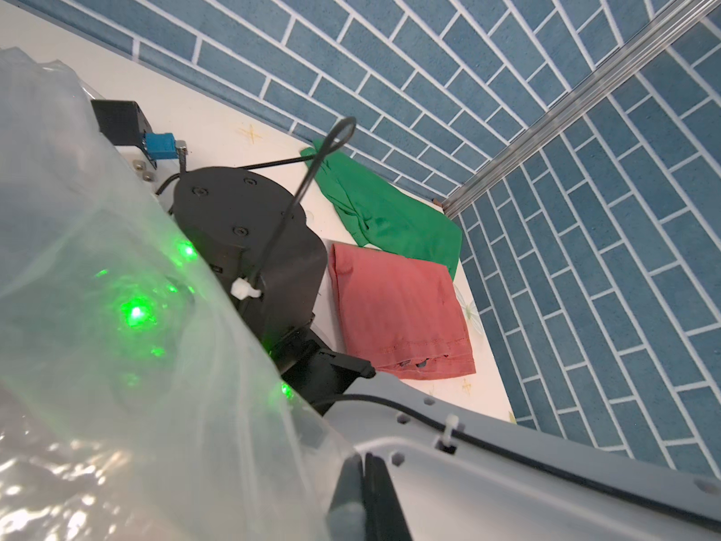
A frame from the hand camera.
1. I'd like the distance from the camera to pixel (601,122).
0.516 meters
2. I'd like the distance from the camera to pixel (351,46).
0.429 meters
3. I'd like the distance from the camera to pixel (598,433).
0.477 meters
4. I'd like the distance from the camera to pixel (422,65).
0.460 meters
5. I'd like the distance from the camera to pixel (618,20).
0.442 meters
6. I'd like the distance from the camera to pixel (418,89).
0.492 meters
